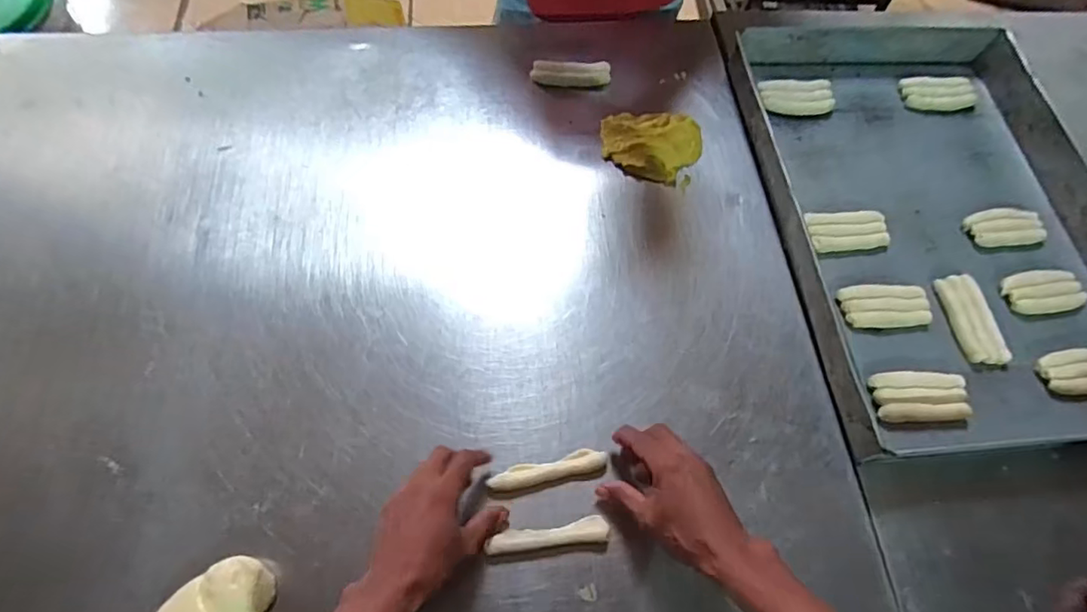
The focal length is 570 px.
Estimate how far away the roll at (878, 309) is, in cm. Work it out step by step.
Edges: (839, 306), (930, 306)
Physical size ≈ 10.8 cm
Size in the image = 930 − 839 = 91 px
Depth = focal length × physical size ÷ size in the image = 570 × 10.8 ÷ 91 = 67.6 cm
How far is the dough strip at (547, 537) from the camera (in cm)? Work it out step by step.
Edges: (485, 544), (610, 529)
Physical size ≈ 12.1 cm
Size in the image = √((610 − 485)² + (544 − 529)²) = 126 px
Depth = focal length × physical size ÷ size in the image = 570 × 12.1 ÷ 126 = 54.7 cm
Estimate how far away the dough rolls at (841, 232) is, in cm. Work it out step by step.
Edges: (808, 234), (887, 230)
Physical size ≈ 10.0 cm
Size in the image = √((887 − 808)² + (234 − 230)²) = 79 px
Depth = focal length × physical size ÷ size in the image = 570 × 10.0 ÷ 79 = 72.2 cm
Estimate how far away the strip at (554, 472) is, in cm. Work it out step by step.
Edges: (485, 484), (609, 456)
Physical size ≈ 12.8 cm
Size in the image = √((609 − 485)² + (484 − 456)²) = 127 px
Depth = focal length × physical size ÷ size in the image = 570 × 12.8 ÷ 127 = 57.4 cm
